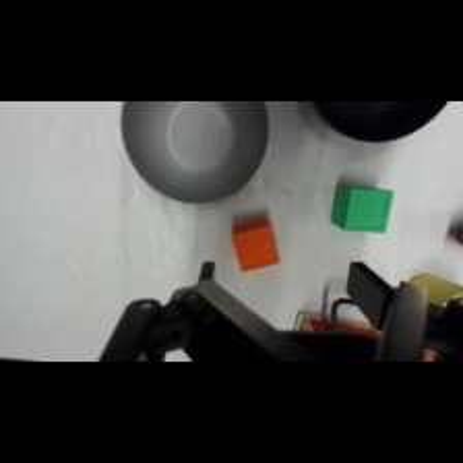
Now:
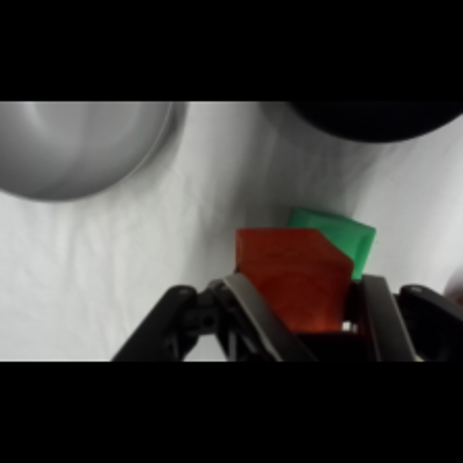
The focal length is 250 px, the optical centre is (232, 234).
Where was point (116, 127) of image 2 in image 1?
[220, 154]
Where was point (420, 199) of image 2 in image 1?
[422, 167]
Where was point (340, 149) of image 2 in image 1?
[362, 144]
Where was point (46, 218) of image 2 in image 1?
[180, 217]
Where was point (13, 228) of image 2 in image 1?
[161, 226]
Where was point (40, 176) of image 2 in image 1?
[187, 191]
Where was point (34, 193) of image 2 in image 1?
[194, 200]
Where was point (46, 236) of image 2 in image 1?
[181, 228]
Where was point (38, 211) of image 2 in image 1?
[175, 214]
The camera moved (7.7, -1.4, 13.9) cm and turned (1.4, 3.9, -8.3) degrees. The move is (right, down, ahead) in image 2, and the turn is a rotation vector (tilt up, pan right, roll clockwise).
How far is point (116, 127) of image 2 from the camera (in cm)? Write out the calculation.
Match in image 1: (220, 154)
Lens distortion: small
Corrected for the turn = (220, 154) rotated by (-1.4, -3.9, 8.3) degrees = (214, 158)
Shift in x = 214 - 116 = 98 px
Pixels from centre = 214 - 232 = -18 px
Depth = (focal length × move right - pixels from centre × move ahead) / shift = (250 × 7.7 - (-18) × 13.9) / 98 = (1925 - (-250.2)) / 98 = 2175.2 / 98 = 22.2 cm
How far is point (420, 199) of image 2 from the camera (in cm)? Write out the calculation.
Match in image 1: (422, 167)
Lens distortion: small
Corrected for the turn = (422, 167) rotated by (-1.4, -3.9, 8.3) degrees = (402, 202)
Shift in x = 402 - 420 = -18 px
Pixels from centre = 402 - 232 = 170 px
Depth = (focal length × move right - pixels from centre × move ahead) / shift = (250 × 7.7 - 170 × 13.9) / (-18) = (1925 - 2363) / (-18) = -438 / (-18) = 24.3 cm
